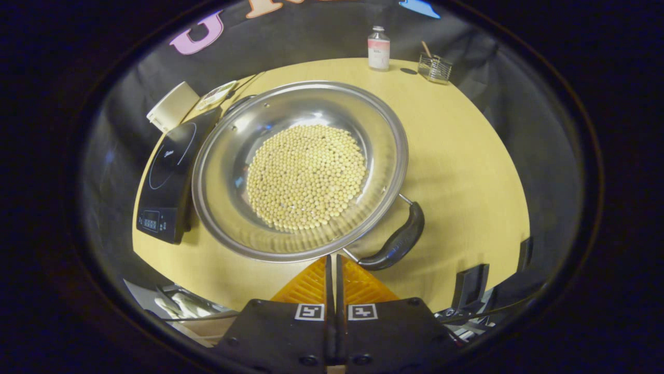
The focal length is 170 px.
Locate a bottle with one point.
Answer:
[378,41]

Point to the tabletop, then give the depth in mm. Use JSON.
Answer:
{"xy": [467, 156], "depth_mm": 222}

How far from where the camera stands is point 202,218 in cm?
15.1

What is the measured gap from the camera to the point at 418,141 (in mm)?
243

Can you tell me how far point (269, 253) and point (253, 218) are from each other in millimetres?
87

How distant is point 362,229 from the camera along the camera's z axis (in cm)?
13.7

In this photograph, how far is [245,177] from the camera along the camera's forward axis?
0.777 ft

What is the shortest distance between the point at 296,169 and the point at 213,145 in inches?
5.73

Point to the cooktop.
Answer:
(166, 171)

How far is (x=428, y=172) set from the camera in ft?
0.718

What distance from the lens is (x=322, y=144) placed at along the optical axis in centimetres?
24.2

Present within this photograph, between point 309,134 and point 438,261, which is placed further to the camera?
point 309,134

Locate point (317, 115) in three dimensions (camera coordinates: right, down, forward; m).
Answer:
(-0.025, -0.145, 0.255)

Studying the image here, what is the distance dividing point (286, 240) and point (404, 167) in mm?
149

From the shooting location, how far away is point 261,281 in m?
0.181

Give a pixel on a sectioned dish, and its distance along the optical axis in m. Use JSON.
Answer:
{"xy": [216, 95], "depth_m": 0.381}

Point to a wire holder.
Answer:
(434, 68)

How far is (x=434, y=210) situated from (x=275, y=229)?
0.703ft

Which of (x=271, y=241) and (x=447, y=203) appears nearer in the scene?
(x=271, y=241)

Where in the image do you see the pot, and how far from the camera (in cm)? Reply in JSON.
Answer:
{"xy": [300, 169], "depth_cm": 23.2}

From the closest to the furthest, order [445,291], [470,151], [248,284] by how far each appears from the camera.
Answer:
[445,291], [248,284], [470,151]

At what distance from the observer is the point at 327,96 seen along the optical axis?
0.224 m

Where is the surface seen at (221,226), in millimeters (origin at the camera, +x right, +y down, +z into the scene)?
(-129, 46, 158)
